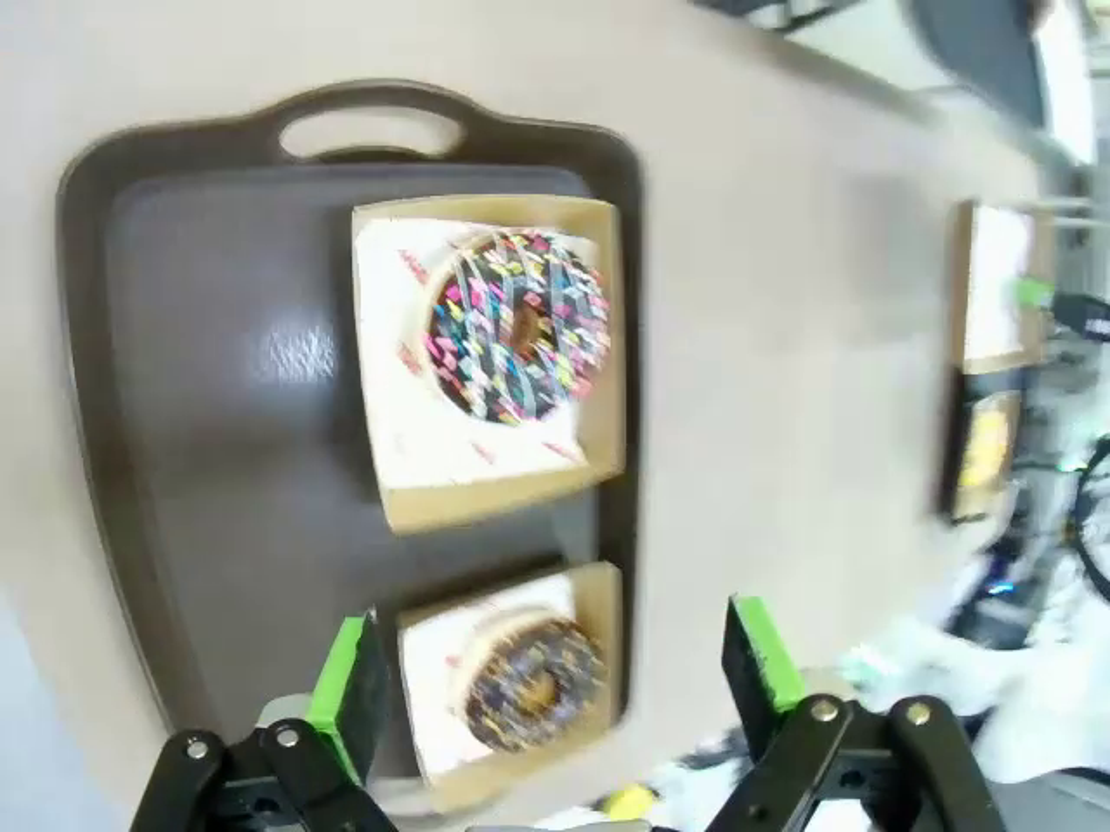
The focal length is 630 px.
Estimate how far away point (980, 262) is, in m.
0.564
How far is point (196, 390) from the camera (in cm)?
25.4
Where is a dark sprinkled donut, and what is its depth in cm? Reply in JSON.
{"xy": [517, 325], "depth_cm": 28.4}
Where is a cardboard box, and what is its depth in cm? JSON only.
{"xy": [425, 507], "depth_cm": 28.8}
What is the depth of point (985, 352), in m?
0.605
